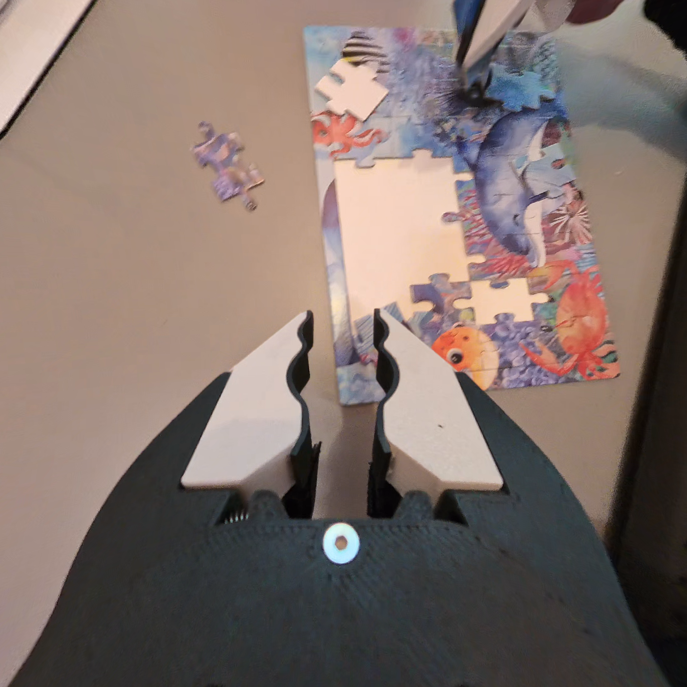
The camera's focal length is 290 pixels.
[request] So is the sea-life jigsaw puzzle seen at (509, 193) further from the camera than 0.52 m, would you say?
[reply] No.
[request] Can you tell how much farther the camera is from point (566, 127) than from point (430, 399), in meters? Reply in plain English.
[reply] Point (566, 127) sits 0.160 m further back.
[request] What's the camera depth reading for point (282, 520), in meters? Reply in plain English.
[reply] Point (282, 520) sits about 0.052 m away.
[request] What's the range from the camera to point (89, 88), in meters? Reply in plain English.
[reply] About 0.209 m from the camera.
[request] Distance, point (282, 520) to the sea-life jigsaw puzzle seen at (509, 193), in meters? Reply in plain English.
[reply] Straight line: 0.275 m.
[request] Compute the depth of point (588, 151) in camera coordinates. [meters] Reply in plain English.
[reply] Depth: 0.243 m.
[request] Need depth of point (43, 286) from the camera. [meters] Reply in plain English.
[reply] Maybe 0.190 m.
